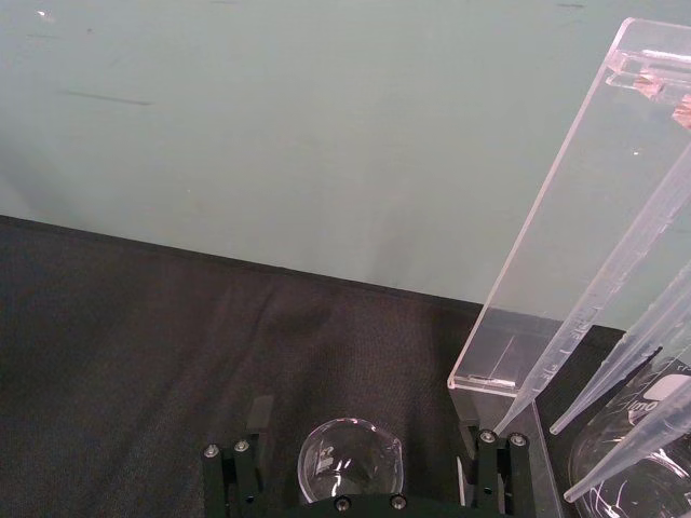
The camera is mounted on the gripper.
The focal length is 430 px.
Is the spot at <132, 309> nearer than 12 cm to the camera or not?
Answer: no
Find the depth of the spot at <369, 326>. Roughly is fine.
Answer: about 27 cm
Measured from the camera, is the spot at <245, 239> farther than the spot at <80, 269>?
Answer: yes
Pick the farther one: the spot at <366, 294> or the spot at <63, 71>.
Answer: the spot at <63, 71>
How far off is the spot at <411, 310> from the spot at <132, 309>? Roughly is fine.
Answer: about 18 cm
